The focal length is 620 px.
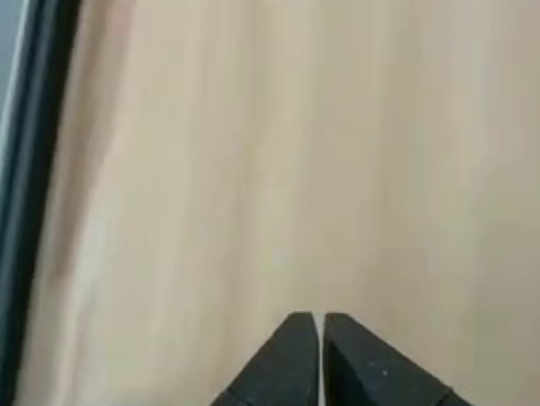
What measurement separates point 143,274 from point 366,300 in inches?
3.67

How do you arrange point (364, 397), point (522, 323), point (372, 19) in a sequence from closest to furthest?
point (364, 397) → point (522, 323) → point (372, 19)

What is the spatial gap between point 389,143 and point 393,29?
0.145 ft

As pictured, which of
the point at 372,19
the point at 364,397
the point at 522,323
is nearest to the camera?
the point at 364,397

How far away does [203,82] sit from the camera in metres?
0.259

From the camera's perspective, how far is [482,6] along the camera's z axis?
0.225 m

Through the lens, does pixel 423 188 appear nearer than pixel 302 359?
No

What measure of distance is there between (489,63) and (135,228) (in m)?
0.152

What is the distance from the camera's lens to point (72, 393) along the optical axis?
30.1cm

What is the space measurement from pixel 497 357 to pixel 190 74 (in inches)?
6.41

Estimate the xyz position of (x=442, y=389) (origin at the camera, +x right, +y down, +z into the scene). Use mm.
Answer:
(21, 23, 75)

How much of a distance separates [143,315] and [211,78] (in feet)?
0.334

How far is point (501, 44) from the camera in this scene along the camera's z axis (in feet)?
0.722

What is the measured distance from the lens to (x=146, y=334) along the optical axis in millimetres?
246

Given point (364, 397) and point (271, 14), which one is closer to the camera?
point (364, 397)

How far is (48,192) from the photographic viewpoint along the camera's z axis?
32.8 centimetres

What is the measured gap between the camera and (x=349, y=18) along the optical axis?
242 mm

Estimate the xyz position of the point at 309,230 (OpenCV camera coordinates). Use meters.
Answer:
(0.015, 0.011, 0.231)

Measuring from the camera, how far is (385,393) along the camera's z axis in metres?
0.073

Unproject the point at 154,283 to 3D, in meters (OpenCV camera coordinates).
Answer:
(-0.047, 0.033, 0.250)

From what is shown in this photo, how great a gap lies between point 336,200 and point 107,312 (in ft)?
0.352

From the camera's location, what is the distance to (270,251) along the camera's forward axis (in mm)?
235
